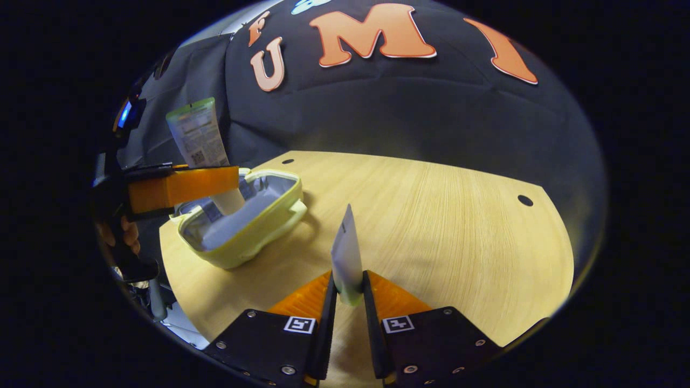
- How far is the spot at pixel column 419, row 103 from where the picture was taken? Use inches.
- 15.1 inches, roughly.
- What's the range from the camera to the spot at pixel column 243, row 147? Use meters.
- About 0.866 meters from the camera.
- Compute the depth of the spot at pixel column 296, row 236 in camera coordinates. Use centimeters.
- 31.8 centimeters, roughly.
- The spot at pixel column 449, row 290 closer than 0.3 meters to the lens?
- yes
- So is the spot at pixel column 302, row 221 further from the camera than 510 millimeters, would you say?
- no
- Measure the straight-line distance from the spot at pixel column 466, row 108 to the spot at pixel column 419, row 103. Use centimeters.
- Around 13.6 centimeters, point to point.
